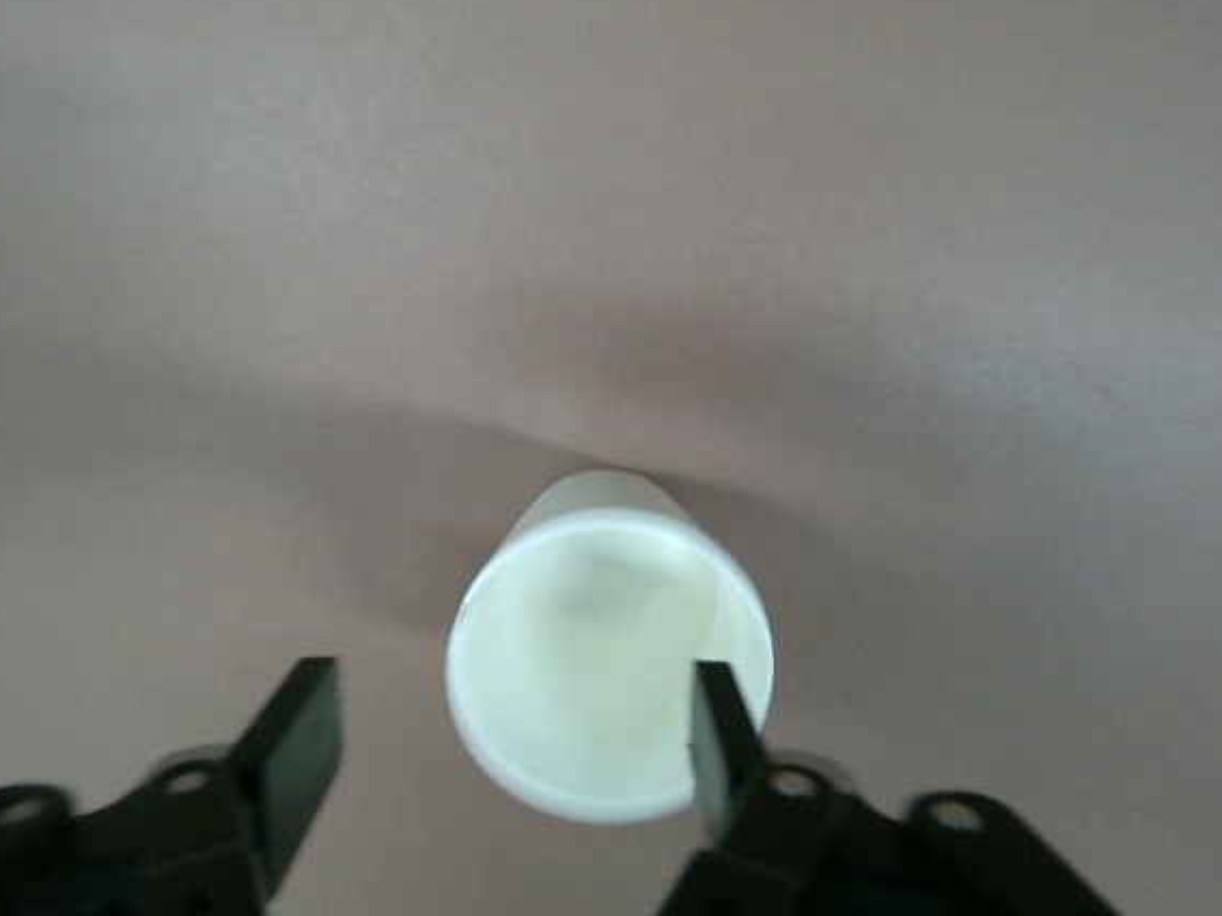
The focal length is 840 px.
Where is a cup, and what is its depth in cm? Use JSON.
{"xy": [570, 742], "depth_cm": 21.5}
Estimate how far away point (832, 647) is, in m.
0.28
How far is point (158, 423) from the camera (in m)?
0.27
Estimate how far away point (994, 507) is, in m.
0.28
